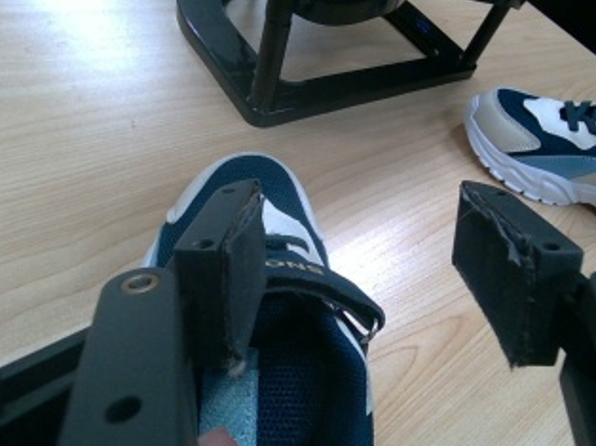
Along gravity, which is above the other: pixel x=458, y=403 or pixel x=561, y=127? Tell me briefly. It's pixel x=561, y=127.
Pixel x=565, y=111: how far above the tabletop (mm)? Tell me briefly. It's 58 mm up.
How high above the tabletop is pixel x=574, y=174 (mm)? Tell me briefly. It's 34 mm up.
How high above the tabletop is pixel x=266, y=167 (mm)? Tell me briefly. Its height is 47 mm.
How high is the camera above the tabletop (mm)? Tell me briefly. It's 205 mm up.
